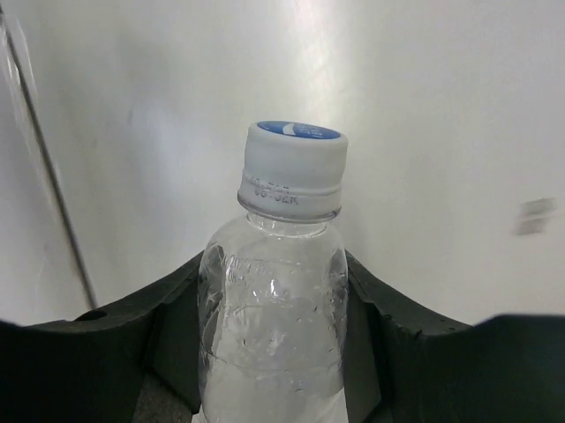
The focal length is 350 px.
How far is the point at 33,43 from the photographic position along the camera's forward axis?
0.281 metres

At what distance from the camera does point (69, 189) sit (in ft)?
0.984

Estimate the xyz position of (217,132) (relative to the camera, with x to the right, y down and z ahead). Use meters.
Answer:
(-0.059, -0.062, 0.281)

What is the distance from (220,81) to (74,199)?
165 millimetres

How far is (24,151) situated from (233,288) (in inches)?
11.15

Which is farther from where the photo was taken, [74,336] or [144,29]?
[144,29]

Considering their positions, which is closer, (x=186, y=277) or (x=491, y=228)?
(x=186, y=277)

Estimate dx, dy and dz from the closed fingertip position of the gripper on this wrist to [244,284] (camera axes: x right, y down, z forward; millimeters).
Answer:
(-10, 7, -29)

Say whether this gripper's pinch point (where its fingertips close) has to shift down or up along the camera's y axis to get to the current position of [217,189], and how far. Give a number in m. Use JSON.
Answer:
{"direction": "up", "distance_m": 0.036}

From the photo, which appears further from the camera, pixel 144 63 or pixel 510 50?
pixel 144 63

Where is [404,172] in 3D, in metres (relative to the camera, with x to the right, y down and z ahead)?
(0.090, -0.029, 0.273)

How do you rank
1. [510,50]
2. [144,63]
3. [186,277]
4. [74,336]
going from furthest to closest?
[144,63]
[510,50]
[186,277]
[74,336]

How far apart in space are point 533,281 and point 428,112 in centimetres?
16.3

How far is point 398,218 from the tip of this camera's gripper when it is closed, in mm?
161

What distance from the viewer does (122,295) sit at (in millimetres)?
312

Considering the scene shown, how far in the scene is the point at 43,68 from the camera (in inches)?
11.18

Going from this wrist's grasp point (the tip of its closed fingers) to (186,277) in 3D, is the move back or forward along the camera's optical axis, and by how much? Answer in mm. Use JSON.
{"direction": "back", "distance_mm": 41}

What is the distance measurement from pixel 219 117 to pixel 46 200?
172 millimetres

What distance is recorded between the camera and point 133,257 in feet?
1.001

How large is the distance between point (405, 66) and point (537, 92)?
99mm

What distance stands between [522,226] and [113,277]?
34.9cm

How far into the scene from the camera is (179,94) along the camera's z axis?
27.8 centimetres

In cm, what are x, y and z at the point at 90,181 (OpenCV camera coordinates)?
(-17.3, -2.3, 29.7)

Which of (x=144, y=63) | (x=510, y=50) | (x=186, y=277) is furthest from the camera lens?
(x=144, y=63)

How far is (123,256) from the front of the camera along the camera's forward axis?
0.306m

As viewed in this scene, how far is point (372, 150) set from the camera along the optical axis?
27.3cm

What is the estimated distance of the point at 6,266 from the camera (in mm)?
315
